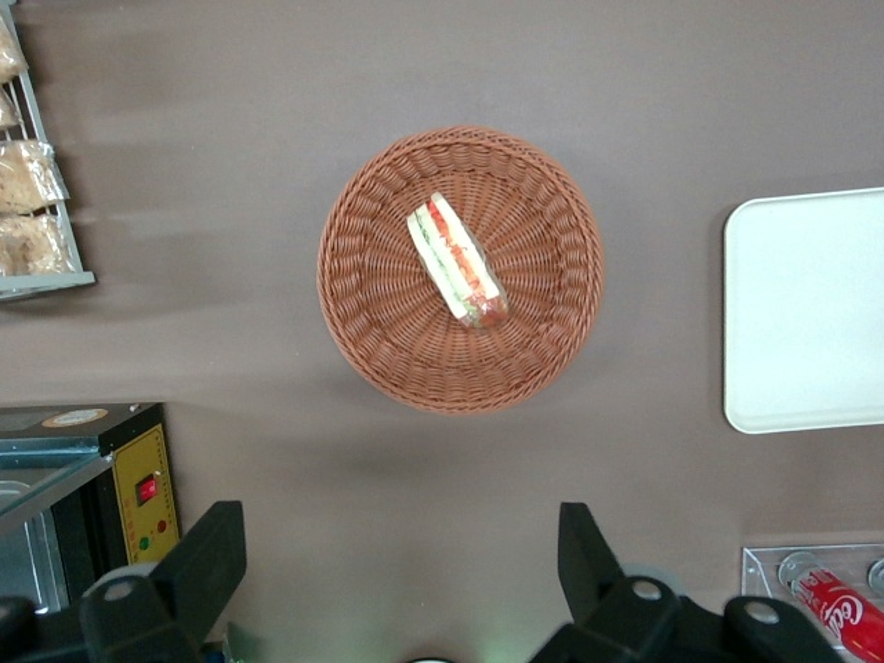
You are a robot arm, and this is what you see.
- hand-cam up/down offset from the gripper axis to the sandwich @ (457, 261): Up by 0.067 meters
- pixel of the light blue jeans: No light blue jeans in view
